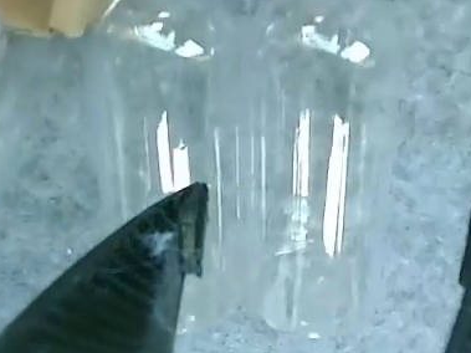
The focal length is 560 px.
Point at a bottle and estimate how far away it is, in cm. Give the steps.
Location: (327, 133)
Edge pixels: (259, 132), (396, 135)
Span in the image = √((396 − 259)² + (135 − 132)²) = 137 px
Real span ≈ 4.4 cm
Depth = focal length × real span / span in the image = 560 × 4.4 / 137 = 18.0 cm
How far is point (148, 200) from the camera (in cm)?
18.8
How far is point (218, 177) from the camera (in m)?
0.185
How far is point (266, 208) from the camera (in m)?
0.189
